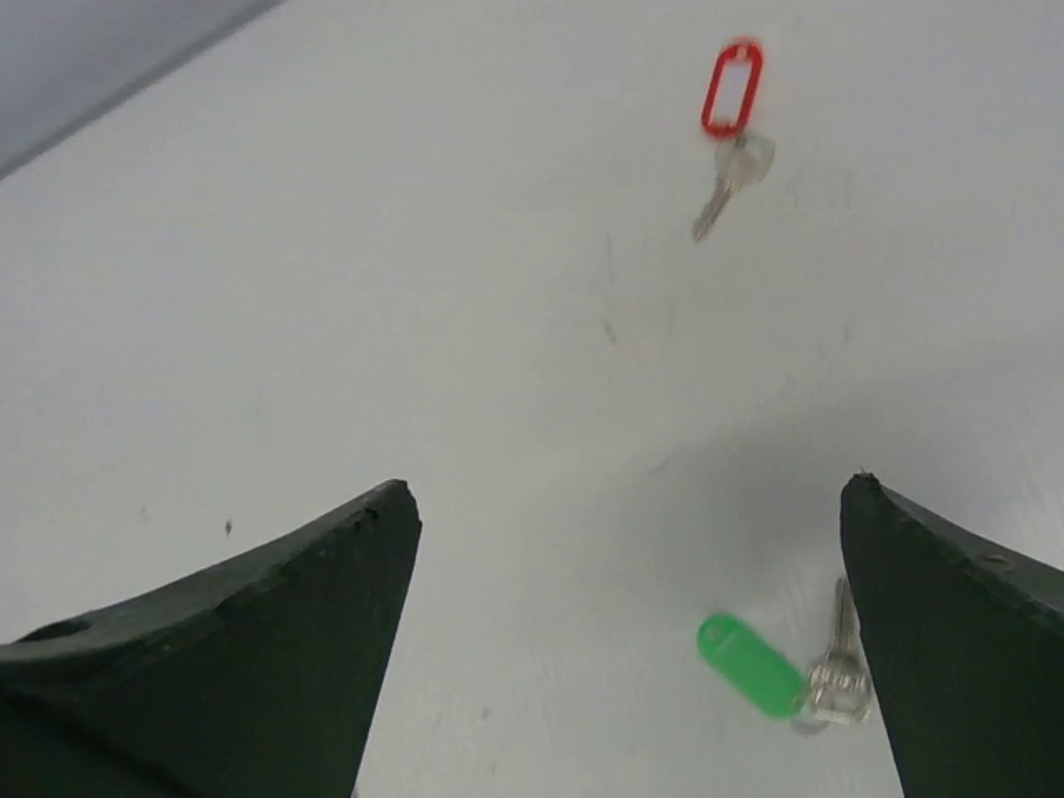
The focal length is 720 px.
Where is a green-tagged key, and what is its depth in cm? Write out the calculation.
Pixel: (747, 660)
Edges: (704, 622), (798, 708)
Size in pixels = sqrt((798 - 704)**2 + (708 - 622)**2) = 127 px
Real size ~ 4.9 cm
Distance from the camera = focal length * real size / size in pixels = 720 * 4.9 / 127 = 27.8 cm
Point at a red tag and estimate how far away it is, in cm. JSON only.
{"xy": [727, 108], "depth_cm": 32.2}
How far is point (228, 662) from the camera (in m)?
0.079
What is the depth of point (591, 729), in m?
0.310
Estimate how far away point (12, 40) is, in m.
0.452
